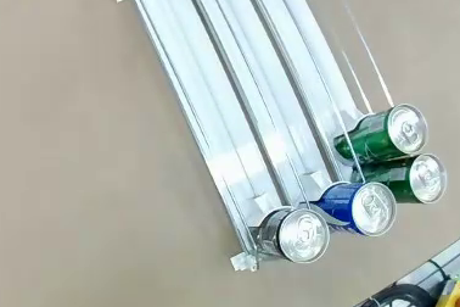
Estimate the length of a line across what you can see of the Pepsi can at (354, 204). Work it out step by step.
Real span ≈ 4.7 cm
Opposite edges: (354, 183), (354, 232)
Apparent span = 232 − 183 = 49 px
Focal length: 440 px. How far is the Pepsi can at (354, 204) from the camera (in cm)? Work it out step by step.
Distance = focal length × real span ÷ apparent span = 440 × 4.7 ÷ 49 = 42.2 cm
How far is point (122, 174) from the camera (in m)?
0.507
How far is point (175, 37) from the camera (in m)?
0.504
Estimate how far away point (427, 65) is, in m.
0.555
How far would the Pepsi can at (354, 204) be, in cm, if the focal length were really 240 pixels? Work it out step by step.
Distance = focal length × real span ÷ apparent span = 240 × 4.7 ÷ 49 = 23.0 cm
